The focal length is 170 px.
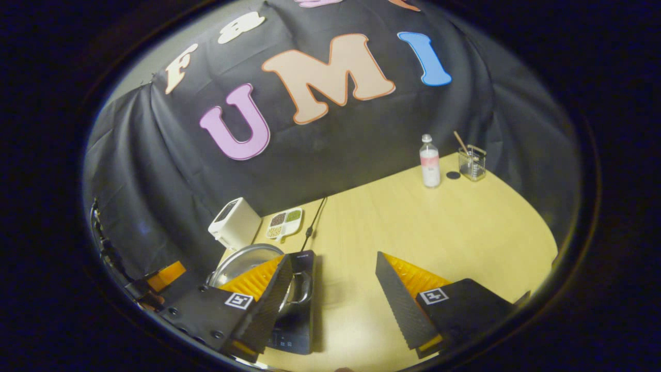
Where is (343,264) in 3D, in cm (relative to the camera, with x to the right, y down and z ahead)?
(3.2, 21.7, 39.2)

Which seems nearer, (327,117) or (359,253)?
(359,253)

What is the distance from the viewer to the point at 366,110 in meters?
0.49

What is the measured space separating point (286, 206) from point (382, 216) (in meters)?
0.44

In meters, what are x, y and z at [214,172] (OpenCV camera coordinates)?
(-0.526, -0.093, 0.614)

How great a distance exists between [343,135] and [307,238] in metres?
0.41

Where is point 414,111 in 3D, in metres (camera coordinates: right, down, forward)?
(0.302, -0.323, 0.479)

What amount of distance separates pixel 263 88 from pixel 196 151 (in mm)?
441

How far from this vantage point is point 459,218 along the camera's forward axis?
1.127ft

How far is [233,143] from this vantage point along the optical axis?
54.6cm

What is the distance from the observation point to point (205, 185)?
647mm

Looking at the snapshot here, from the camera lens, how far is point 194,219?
604 millimetres

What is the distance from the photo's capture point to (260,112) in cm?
48.6

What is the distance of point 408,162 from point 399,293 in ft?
2.04

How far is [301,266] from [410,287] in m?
0.34

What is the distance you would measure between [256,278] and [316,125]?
53.5 centimetres

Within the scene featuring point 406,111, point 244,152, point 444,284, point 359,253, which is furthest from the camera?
point 244,152

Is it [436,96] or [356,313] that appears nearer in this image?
[356,313]

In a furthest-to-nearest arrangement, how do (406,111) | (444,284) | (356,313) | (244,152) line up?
(244,152), (406,111), (356,313), (444,284)

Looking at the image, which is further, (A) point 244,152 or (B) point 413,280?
(A) point 244,152

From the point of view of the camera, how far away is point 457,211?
0.37 metres

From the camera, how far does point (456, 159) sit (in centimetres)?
54.9

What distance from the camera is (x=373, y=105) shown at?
0.48m
